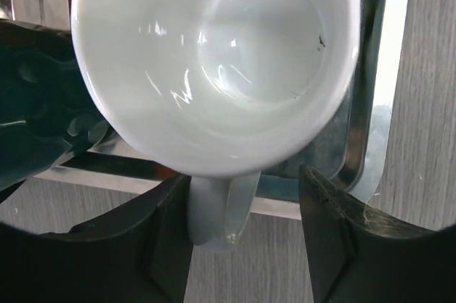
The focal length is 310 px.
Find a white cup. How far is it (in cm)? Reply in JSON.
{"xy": [216, 58], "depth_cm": 13.3}
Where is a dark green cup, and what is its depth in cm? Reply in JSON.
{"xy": [12, 101], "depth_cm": 13.5}
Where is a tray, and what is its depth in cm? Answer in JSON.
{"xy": [375, 101], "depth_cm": 15.9}
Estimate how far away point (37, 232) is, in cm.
24.7
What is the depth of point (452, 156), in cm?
16.4
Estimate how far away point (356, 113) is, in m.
0.168
